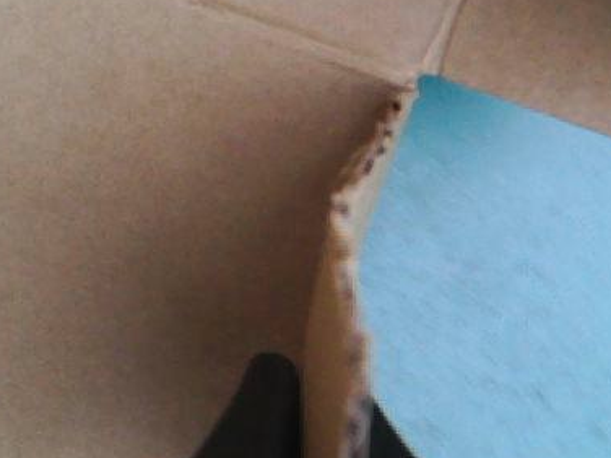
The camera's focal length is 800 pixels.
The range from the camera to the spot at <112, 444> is 7.5 in.
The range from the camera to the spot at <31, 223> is 7.0 in.
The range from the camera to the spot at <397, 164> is 7.7 in.
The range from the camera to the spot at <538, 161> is 8.0 in.
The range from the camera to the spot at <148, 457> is 7.6 in.
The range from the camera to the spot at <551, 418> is 8.5 in.
